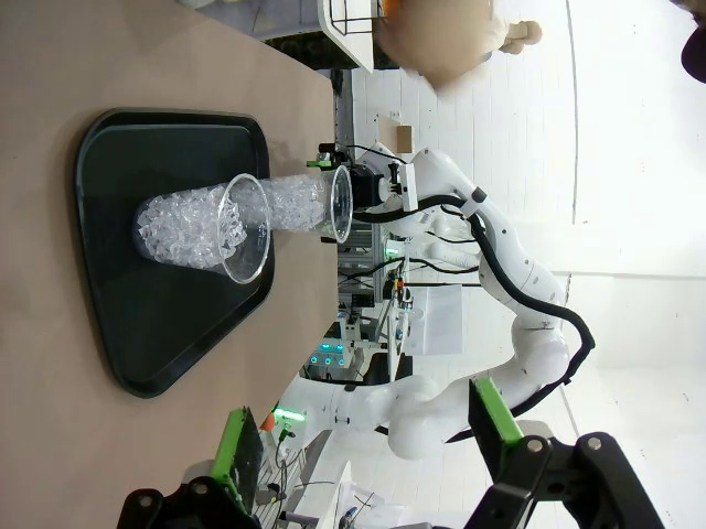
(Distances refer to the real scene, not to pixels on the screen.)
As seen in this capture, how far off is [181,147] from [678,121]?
4060 millimetres

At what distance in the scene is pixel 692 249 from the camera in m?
2.917

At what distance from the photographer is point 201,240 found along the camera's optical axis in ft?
0.974

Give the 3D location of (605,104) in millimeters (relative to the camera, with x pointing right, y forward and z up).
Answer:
(2138, 2799, 1622)

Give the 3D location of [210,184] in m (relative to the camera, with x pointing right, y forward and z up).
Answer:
(-0.180, 0.434, 0.121)

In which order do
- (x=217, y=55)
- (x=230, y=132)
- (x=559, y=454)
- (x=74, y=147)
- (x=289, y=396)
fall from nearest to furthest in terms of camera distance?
(x=559, y=454) < (x=74, y=147) < (x=217, y=55) < (x=230, y=132) < (x=289, y=396)

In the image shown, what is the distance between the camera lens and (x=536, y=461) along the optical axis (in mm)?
98

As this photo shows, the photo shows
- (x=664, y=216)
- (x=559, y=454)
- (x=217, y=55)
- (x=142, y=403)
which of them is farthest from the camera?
(x=664, y=216)

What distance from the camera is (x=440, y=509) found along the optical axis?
2.216m

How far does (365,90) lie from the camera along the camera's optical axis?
3.431m

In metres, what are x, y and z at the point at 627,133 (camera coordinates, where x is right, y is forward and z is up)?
(2.358, 2.819, 1.373)

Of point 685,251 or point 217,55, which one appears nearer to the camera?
point 217,55

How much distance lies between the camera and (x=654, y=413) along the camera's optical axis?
2642 mm

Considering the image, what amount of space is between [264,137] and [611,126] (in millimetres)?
3530

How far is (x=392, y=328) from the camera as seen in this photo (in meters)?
2.295

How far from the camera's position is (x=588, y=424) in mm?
2710

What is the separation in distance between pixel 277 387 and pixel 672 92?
4027 millimetres

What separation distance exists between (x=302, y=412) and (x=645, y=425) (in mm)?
3059

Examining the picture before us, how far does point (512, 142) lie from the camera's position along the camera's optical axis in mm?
3204

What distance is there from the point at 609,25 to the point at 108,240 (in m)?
4.011

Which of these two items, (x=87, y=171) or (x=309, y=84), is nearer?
(x=87, y=171)

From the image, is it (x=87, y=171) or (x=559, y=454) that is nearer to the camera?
(x=559, y=454)

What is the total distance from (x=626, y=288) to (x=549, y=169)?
4.479 feet
